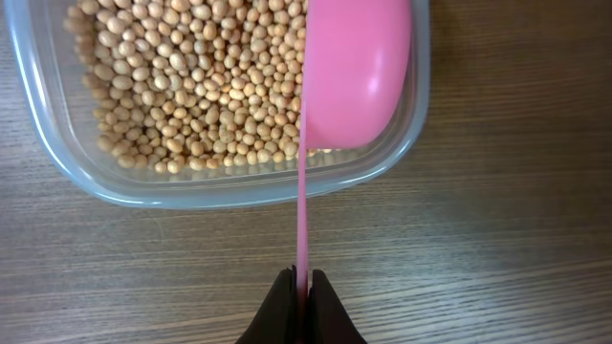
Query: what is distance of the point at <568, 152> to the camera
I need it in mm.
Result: 230 mm
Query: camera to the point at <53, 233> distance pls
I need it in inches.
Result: 7.6 in
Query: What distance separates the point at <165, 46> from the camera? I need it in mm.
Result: 150 mm
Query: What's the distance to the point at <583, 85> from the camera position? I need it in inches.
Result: 8.8 in
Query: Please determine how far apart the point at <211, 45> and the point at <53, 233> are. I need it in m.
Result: 0.155 m
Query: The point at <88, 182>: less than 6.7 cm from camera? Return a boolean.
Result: false
